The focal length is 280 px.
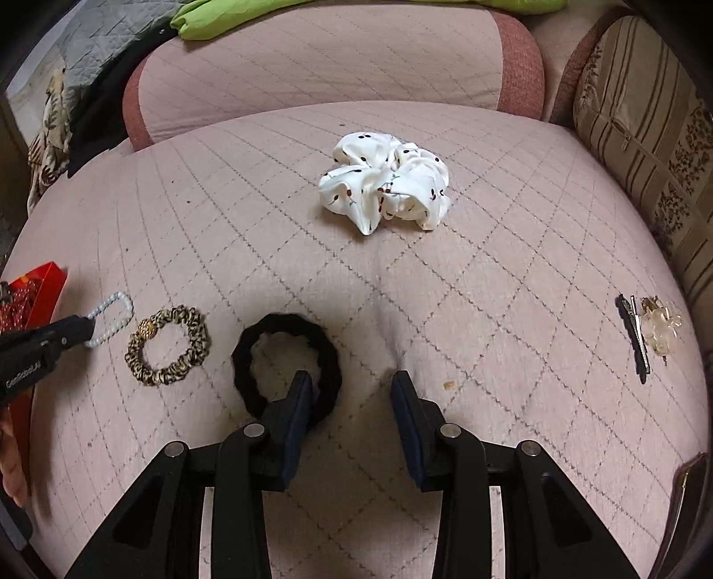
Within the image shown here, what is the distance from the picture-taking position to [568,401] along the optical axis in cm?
10.7

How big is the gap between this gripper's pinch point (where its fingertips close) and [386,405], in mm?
19

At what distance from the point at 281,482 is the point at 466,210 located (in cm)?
19.0

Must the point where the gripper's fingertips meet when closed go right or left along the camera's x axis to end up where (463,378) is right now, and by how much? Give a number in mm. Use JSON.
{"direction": "right", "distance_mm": 52}

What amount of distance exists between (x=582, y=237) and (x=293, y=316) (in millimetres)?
231

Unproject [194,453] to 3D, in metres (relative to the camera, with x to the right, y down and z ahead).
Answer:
(-0.046, 0.043, 0.063)

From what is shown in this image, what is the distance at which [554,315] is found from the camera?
0.132 metres

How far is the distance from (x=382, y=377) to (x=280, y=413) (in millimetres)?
56

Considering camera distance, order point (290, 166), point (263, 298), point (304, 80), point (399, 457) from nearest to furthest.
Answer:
point (399, 457) → point (263, 298) → point (290, 166) → point (304, 80)

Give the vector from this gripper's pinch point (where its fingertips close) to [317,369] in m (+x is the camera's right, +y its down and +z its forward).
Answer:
(-0.018, -0.006, 0.002)

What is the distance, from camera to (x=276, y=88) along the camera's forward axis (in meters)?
0.308

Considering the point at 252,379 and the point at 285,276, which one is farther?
the point at 285,276

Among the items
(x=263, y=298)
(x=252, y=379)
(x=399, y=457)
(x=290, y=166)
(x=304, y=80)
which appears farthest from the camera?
(x=304, y=80)

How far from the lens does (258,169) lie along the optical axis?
218mm

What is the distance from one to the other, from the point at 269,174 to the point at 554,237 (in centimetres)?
23.9

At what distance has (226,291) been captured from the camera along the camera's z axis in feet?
0.515

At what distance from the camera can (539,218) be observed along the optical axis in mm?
170

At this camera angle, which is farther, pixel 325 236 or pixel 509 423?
pixel 325 236

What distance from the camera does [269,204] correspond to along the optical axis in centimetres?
19.2

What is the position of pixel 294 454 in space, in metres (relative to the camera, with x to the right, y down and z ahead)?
(-0.018, 0.045, 0.075)

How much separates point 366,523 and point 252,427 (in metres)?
0.071

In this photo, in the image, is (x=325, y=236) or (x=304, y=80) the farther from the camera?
(x=304, y=80)

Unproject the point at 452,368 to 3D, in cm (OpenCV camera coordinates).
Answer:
(4.8, 2.9, 12.4)

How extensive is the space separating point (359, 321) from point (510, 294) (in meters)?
0.089

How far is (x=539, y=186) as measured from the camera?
0.626ft

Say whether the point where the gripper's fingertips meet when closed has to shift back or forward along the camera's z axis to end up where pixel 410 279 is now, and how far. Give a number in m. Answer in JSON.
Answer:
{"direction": "forward", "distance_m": 0.021}

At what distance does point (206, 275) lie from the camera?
164 millimetres
